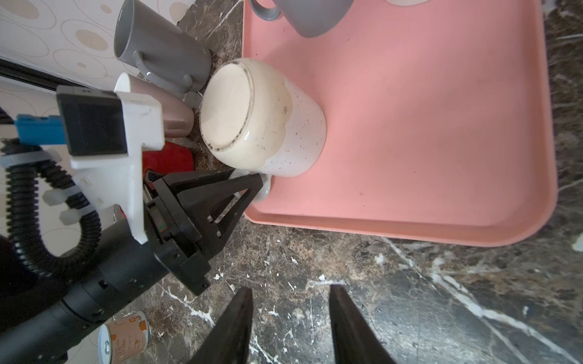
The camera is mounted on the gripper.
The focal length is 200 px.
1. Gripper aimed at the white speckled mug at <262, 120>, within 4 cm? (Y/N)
N
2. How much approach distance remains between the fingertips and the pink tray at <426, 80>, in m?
0.117 m
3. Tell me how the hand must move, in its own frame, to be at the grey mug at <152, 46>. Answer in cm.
Left: 18.8 cm / up: 11.6 cm / forward: 27.0 cm
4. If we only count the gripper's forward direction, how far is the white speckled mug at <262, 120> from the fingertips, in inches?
3.6 in
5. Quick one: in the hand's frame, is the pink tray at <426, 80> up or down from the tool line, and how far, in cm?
Up: 8.1 cm
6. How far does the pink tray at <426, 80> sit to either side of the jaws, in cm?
Right: 11.1 cm
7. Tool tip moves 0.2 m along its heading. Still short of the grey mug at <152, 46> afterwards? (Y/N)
Y
